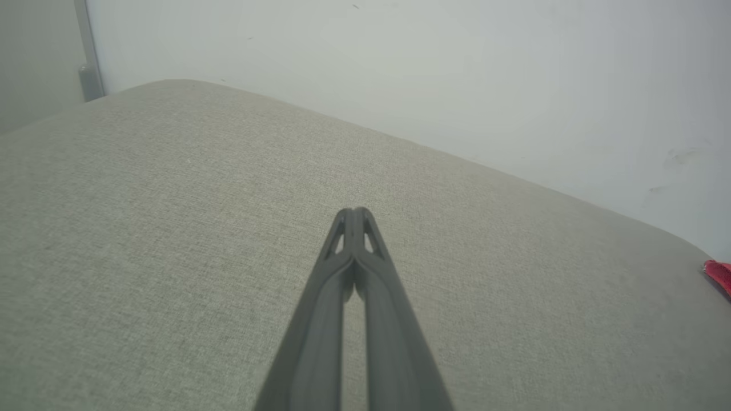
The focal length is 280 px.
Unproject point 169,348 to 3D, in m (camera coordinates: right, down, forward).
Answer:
(-0.115, 0.089, 0.159)

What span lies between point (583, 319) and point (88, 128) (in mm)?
546

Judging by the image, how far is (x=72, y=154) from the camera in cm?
25.0

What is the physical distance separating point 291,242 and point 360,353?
10.1 centimetres

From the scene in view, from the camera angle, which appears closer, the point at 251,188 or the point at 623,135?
the point at 251,188

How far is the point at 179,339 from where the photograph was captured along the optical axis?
16.3 centimetres

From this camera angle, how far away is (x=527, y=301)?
9.95 inches

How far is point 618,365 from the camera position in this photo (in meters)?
0.227

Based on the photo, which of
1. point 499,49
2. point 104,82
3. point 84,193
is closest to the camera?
point 84,193

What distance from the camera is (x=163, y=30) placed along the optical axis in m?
0.625

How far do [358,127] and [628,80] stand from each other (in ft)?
1.944

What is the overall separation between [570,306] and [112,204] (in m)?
0.417

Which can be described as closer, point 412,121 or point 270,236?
point 270,236

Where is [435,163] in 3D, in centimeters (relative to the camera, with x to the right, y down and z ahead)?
(10.9, -5.2, 43.0)

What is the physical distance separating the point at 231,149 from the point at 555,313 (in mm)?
369

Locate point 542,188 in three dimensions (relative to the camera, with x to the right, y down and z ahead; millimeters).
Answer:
(302, -16, 470)

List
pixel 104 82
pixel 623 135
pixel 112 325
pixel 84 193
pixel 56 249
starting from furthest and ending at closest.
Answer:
pixel 104 82
pixel 623 135
pixel 84 193
pixel 56 249
pixel 112 325

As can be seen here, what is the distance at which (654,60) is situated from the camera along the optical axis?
1.757 ft

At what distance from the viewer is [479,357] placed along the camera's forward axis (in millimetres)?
204

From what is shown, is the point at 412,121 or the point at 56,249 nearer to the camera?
the point at 56,249

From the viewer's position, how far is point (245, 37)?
61.3 cm

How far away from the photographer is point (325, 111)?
68.3 cm

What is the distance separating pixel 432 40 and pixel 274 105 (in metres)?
0.356
